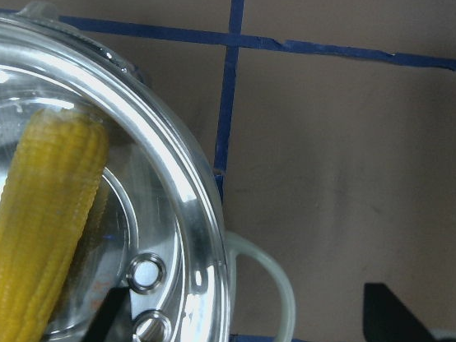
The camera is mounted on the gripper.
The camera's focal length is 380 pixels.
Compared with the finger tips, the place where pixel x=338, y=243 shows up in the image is higher.
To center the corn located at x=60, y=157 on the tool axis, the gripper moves 9.5 centimeters to the left and 5.4 centimeters up.
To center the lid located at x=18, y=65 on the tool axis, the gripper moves 10.4 centimeters to the left and 9.9 centimeters up.
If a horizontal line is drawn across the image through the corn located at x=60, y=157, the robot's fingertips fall below it.
